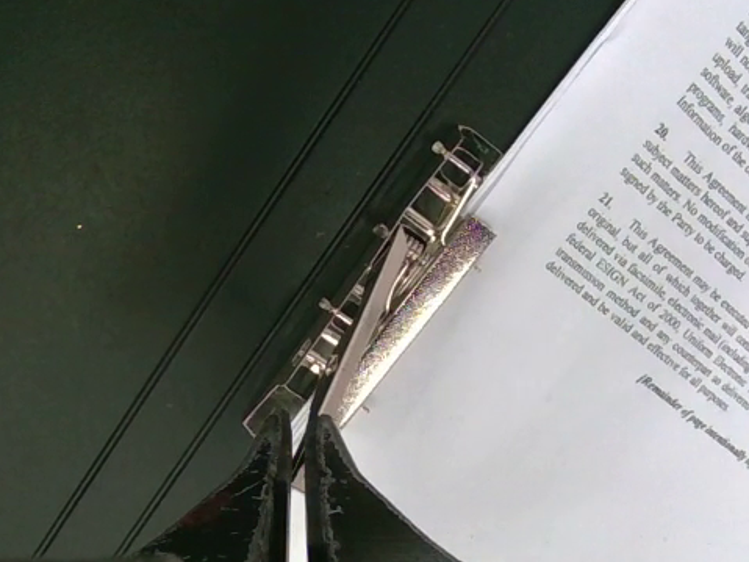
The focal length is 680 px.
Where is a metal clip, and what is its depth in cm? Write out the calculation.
Location: (437, 240)
Endpoints: (356, 277), (422, 325)
Size in pixels = sqrt((422 - 356)^2 + (325 - 277)^2) = 82 px
Real size: about 2.2 cm
Distance = focal length * real size / size in pixels = 680 * 2.2 / 82 = 18.2 cm
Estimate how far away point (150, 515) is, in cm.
19.7
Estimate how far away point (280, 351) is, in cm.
18.4
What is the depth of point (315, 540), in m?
0.085
